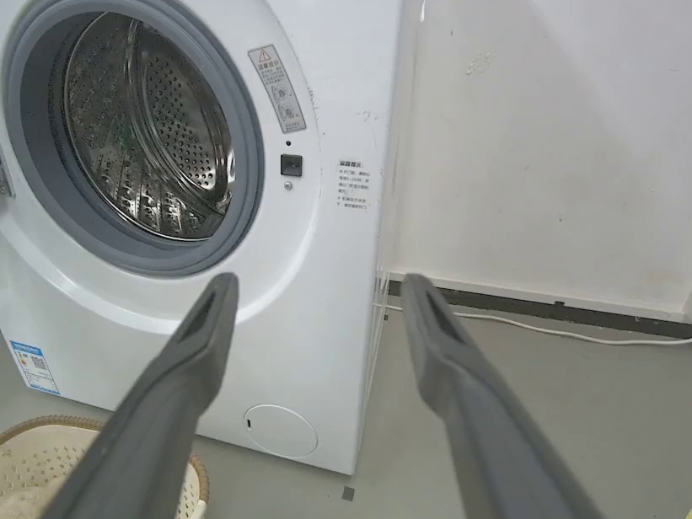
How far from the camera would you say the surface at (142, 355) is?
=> approximately 58.2 centimetres
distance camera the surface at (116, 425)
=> approximately 6.7 centimetres
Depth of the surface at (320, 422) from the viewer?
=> approximately 57.0 centimetres
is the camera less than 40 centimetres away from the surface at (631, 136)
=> nope
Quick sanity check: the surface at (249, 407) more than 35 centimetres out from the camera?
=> yep
